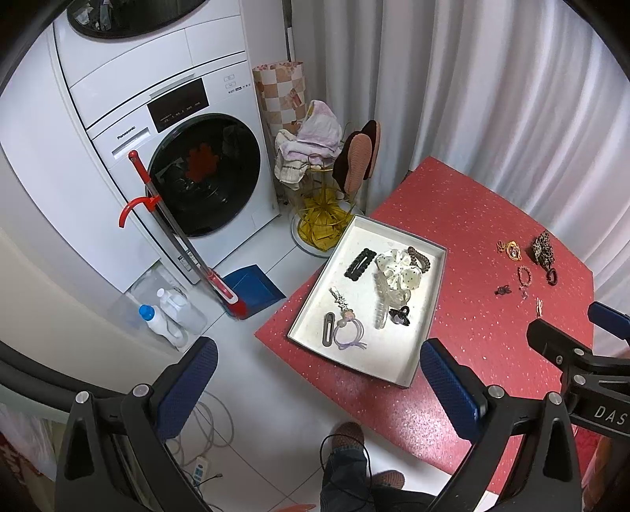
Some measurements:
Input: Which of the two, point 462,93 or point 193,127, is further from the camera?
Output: Point 193,127.
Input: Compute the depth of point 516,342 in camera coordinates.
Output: 366 millimeters.
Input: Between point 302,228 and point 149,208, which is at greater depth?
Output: Point 302,228.
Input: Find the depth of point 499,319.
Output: 398 millimeters.
